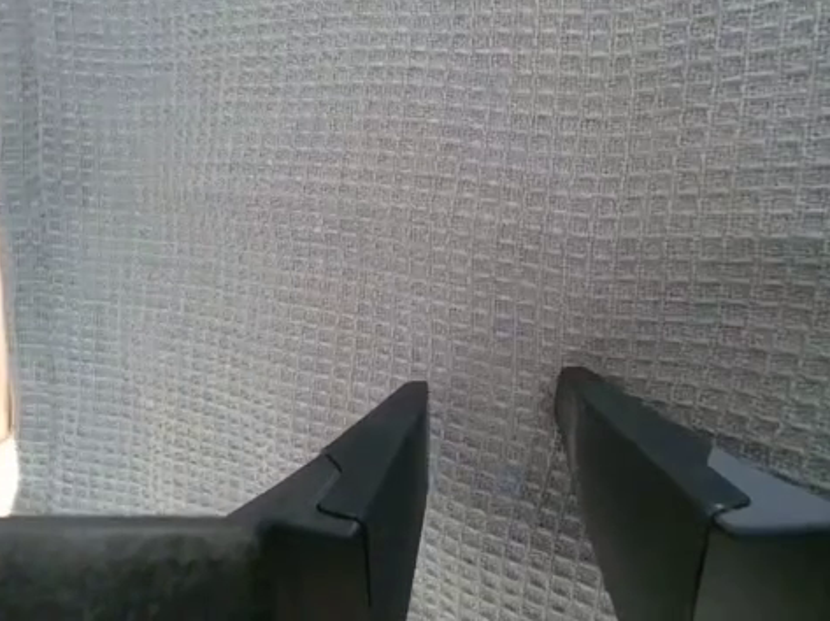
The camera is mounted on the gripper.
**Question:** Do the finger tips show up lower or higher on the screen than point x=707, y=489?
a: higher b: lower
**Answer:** a: higher

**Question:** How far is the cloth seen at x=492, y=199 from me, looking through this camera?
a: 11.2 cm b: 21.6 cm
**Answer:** a: 11.2 cm

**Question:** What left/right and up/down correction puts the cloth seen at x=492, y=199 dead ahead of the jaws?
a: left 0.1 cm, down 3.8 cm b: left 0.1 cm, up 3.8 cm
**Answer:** b: left 0.1 cm, up 3.8 cm

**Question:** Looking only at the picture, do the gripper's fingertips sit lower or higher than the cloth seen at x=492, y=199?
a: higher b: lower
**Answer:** b: lower

